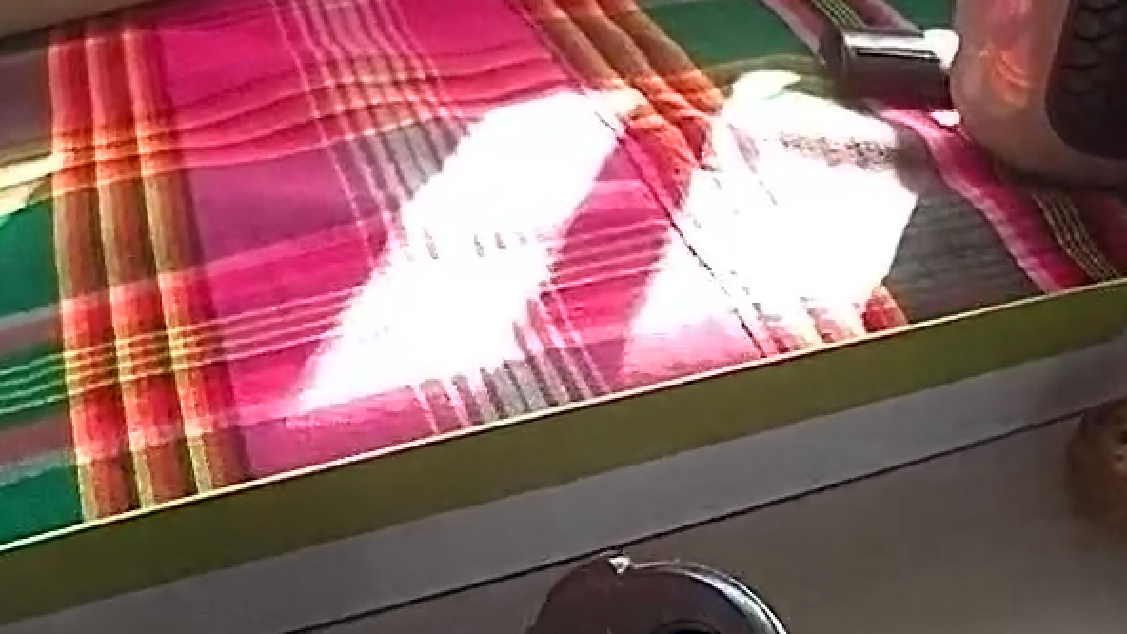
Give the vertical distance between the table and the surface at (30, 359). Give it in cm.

Around 0.0 centimeters.

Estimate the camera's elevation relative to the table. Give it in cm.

Around 15.3 centimeters.

